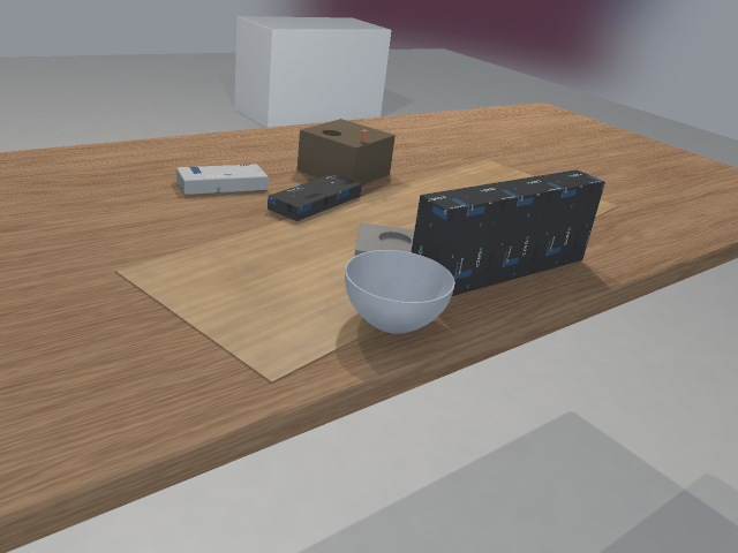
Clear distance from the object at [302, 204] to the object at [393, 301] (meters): 0.18 m
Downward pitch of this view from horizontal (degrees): 28 degrees
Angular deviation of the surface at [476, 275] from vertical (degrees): 0 degrees
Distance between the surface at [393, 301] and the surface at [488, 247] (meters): 0.16 m
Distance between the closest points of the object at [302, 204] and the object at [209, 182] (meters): 0.04 m
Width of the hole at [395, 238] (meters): 0.04 m
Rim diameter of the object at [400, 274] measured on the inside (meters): 0.09 m
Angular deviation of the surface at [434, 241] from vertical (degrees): 0 degrees
